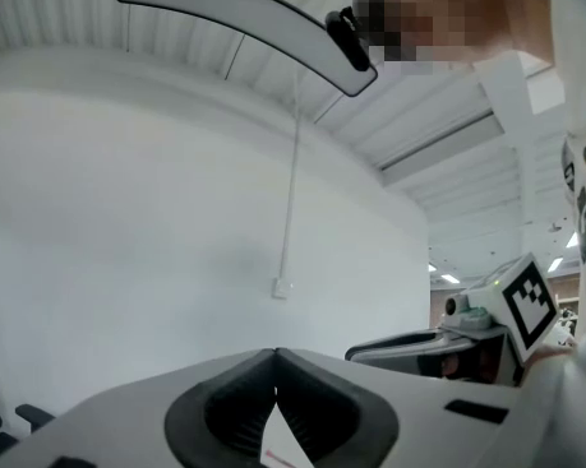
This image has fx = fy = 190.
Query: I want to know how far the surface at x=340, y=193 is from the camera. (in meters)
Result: Somewhere near 1.342 m.
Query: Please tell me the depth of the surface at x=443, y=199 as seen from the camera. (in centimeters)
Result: I'd say 189.1 cm.
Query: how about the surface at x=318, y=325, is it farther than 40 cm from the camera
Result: yep
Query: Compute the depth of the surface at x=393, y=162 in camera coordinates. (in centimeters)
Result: Depth: 163.2 cm.
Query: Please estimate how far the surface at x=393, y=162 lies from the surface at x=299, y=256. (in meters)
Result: They're about 1.316 m apart.
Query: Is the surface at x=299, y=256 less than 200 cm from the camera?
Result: yep
